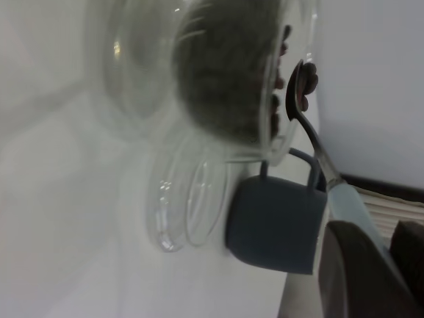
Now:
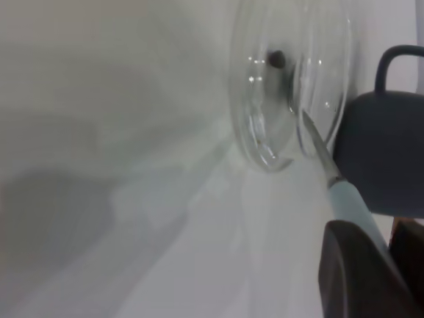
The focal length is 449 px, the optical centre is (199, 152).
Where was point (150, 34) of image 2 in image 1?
[92, 217]
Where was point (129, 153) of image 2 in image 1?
[76, 287]
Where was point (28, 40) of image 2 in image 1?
[30, 252]
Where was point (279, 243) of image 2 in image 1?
[176, 307]
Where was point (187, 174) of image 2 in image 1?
[110, 286]
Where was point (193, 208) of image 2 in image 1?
[113, 305]
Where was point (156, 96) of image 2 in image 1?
[93, 249]
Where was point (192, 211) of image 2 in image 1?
[112, 307]
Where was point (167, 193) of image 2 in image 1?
[97, 301]
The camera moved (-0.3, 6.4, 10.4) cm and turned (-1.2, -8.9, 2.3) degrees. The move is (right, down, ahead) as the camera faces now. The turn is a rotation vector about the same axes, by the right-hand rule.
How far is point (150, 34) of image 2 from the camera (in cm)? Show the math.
Same point in image 1: (92, 217)
Lens distortion: small
Without the rotation = (92, 217) rotated by (1.2, 8.9, -2.3) degrees = (166, 209)
Parallax in y = 209 - 34 = 175 px
Pixels from centre = 209 - 152 = 57 px
Depth = (focal length * move down - pixels from centre * move ahead) / parallax = (449 * 6.4 - 57 * 10.4) / 175 = (2873.6 - 592.8) / 175 = 2280.8 / 175 = 13.0 cm
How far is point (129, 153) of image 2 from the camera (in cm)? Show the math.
Same point in image 1: (76, 287)
Lens distortion: small
Without the rotation = (76, 287) rotated by (1.2, 8.9, -2.3) degrees = (154, 276)
Parallax in y = 276 - 153 = 123 px
Pixels from centre = 276 - 152 = 124 px
Depth = (focal length * move down - pixels from centre * move ahead) / parallax = (449 * 6.4 - 124 * 10.4) / 123 = (2873.6 - 1289.6) / 123 = 1584 / 123 = 12.9 cm
